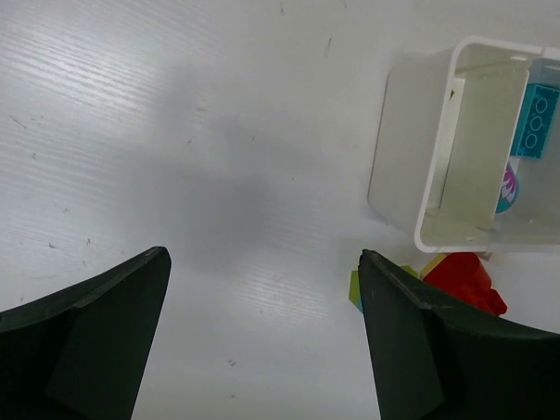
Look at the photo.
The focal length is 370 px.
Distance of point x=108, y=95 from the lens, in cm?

25.8 cm

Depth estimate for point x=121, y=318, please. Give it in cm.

10.4 cm

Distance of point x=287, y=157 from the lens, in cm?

30.7 cm

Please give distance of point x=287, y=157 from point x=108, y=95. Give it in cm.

14.3 cm

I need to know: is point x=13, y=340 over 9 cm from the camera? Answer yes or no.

no

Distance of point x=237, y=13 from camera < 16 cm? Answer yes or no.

no

